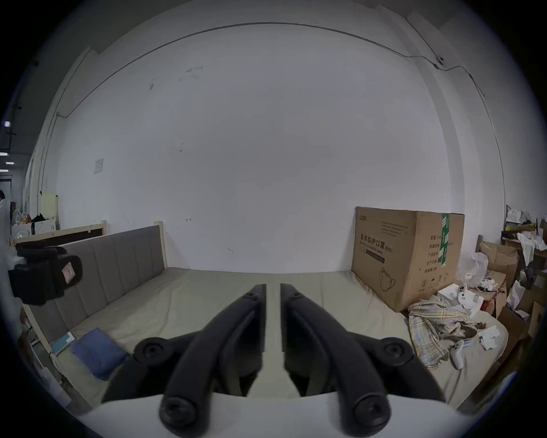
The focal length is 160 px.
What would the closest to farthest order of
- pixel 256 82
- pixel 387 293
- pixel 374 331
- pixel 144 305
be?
pixel 374 331
pixel 144 305
pixel 387 293
pixel 256 82

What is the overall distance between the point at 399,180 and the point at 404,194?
0.13 metres

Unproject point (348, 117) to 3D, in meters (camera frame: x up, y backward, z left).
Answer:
(0.802, -1.032, -0.592)

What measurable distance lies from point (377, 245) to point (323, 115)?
1001 millimetres

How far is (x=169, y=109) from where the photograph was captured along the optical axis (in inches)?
40.15

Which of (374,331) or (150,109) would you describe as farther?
(150,109)

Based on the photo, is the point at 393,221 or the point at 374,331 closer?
the point at 374,331

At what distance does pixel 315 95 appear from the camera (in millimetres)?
1015

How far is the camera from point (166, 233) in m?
1.12

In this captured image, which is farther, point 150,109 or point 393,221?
point 150,109

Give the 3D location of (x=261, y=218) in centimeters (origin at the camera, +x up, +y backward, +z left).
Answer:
(0.5, -110.9, 8.5)

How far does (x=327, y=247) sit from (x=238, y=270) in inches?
26.76

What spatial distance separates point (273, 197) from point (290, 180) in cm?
16.3

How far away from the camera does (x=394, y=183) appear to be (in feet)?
3.55

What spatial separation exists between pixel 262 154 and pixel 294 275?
2.860 ft

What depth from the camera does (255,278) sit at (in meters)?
1.03

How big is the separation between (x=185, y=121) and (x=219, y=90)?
377 mm

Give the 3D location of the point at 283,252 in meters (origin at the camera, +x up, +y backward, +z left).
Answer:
(-0.237, -1.132, -0.072)

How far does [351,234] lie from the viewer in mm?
1123

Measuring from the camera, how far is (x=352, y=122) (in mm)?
1035

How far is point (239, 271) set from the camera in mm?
1144

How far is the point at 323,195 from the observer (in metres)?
1.10

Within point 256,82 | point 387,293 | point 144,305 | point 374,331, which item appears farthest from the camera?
point 256,82
